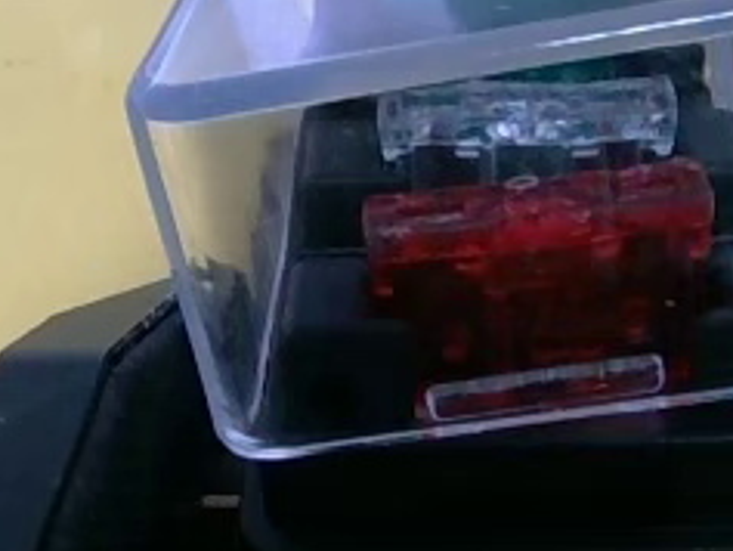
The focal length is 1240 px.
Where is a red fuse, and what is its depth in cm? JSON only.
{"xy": [548, 289], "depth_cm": 7.3}
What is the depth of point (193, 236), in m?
0.070
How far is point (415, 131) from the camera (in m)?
0.077
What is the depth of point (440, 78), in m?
0.069
